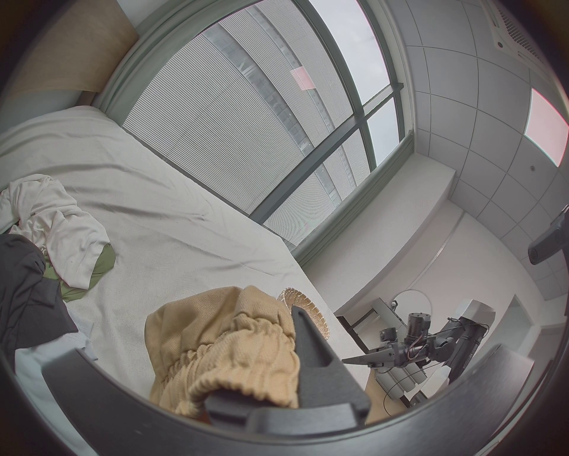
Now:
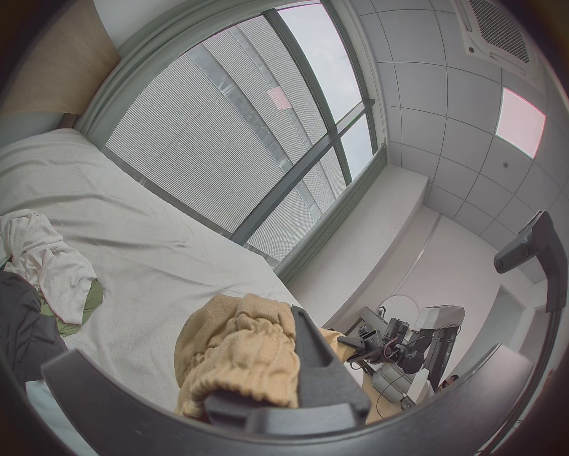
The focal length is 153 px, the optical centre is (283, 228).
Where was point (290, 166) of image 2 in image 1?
[311, 149]
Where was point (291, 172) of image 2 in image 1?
[312, 155]
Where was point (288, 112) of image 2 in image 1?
[310, 93]
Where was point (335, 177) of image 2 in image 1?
[358, 162]
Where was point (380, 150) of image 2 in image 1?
[407, 137]
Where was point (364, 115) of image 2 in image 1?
[392, 99]
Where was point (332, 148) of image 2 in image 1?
[357, 131]
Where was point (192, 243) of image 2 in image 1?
[211, 217]
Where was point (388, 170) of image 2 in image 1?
[414, 159]
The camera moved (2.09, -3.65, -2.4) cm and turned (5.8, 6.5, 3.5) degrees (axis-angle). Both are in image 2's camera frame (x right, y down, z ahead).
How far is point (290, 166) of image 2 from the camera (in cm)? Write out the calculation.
Match in image 1: (311, 149)
Lens distortion: too large to triangulate
Estimated depth ≈ 154.3 cm
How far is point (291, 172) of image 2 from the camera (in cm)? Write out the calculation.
Match in image 1: (312, 155)
Lens distortion: small
Corrected for the turn = (312, 155) rotated by (-5.8, -6.5, -3.5) degrees = (290, 173)
Shift in x = 290 - 291 = -1 px, too small to triangulate
Estimated depth ≈ 154.5 cm
